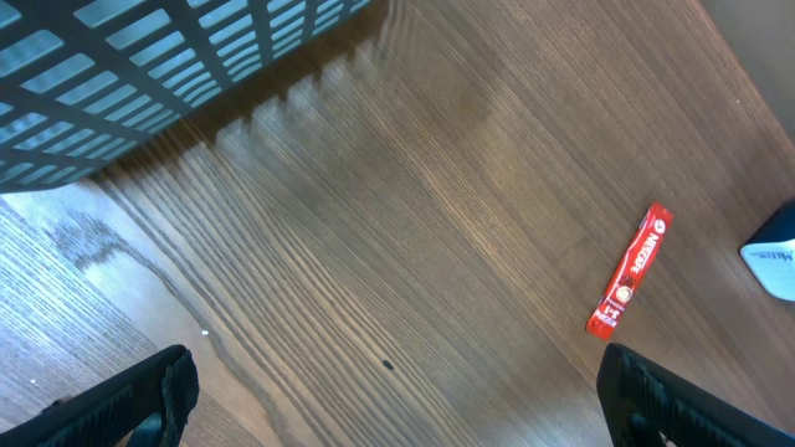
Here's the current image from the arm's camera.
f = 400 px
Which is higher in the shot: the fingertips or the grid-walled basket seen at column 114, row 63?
the grid-walled basket seen at column 114, row 63
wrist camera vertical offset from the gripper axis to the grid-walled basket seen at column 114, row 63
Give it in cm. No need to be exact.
6 centimeters up
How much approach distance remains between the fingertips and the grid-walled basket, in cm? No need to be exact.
12 centimeters
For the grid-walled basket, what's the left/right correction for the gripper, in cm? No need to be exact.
13 centimeters to the left
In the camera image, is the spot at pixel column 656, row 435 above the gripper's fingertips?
no
